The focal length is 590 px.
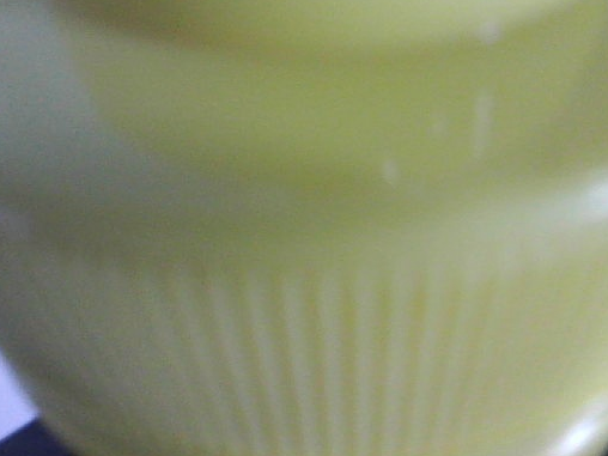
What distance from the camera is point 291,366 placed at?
10.2cm

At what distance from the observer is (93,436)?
0.232ft

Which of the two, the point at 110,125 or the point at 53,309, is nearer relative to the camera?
the point at 53,309

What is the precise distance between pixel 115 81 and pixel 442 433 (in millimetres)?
152

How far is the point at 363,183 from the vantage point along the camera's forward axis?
0.485 feet

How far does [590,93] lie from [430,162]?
0.256 ft

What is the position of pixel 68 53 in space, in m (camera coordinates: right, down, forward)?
(-0.074, -0.055, 0.188)

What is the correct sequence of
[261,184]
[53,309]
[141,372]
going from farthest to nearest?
1. [261,184]
2. [53,309]
3. [141,372]

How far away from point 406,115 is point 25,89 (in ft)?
0.421

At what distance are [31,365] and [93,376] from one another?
0.062 ft

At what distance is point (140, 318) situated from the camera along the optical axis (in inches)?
4.31

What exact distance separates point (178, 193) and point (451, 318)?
0.222 ft

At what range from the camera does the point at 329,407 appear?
0.091 m

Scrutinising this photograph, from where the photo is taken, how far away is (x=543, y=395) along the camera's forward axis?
85 mm

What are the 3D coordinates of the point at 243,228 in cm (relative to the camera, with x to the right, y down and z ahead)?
(-1.3, 0.0, 12.9)

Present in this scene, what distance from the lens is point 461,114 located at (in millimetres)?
209

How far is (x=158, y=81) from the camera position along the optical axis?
20.5 cm

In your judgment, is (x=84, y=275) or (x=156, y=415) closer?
(x=156, y=415)

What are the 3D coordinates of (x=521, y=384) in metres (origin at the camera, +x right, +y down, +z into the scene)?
(0.034, 0.024, 0.091)

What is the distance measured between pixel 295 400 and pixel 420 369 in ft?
0.079

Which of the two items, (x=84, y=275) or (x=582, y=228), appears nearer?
(x=84, y=275)

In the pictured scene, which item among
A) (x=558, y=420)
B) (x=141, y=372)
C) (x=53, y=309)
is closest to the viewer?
(x=558, y=420)

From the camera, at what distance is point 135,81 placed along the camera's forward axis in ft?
0.651
